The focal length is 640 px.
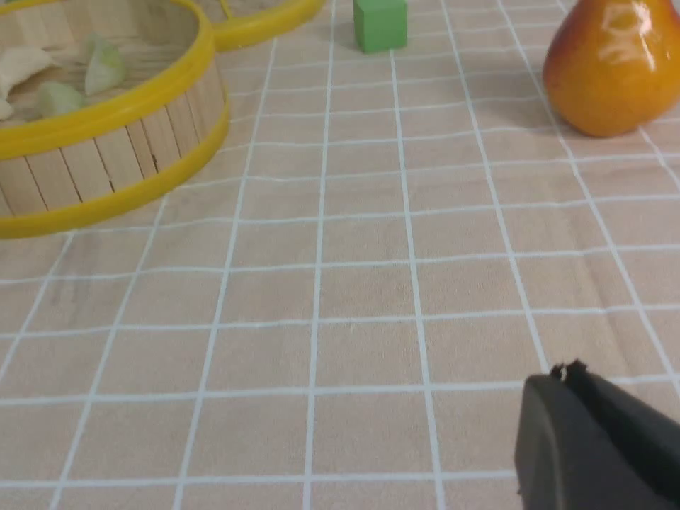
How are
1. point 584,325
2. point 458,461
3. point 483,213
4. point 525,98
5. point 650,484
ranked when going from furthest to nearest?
point 525,98 → point 483,213 → point 584,325 → point 458,461 → point 650,484

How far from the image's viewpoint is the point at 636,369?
270mm

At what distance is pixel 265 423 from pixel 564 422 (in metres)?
0.188

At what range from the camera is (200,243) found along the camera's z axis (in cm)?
35.9

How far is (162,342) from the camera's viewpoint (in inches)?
11.95

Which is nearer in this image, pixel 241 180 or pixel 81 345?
pixel 81 345

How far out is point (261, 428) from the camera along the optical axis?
0.263 m

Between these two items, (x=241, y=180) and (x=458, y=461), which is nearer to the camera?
(x=458, y=461)

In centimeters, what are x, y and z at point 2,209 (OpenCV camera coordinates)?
(-19.5, -2.7, 36.5)

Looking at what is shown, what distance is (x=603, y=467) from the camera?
8.5 centimetres

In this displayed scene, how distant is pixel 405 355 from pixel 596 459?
20.0 cm

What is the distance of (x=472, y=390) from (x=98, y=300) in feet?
0.635

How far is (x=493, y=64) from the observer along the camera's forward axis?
493 mm

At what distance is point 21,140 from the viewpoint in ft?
1.112

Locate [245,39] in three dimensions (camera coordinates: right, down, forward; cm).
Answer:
(-8.1, -18.5, 55.2)

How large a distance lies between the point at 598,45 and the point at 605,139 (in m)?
0.059

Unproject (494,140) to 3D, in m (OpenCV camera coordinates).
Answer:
(0.097, -0.072, 0.413)

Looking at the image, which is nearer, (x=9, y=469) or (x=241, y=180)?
(x=9, y=469)

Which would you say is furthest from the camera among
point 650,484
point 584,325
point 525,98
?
point 525,98

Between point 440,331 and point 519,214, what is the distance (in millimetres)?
97

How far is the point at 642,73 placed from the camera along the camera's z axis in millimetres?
370

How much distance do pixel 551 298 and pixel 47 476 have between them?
23.3 centimetres

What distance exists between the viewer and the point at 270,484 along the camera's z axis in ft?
0.798
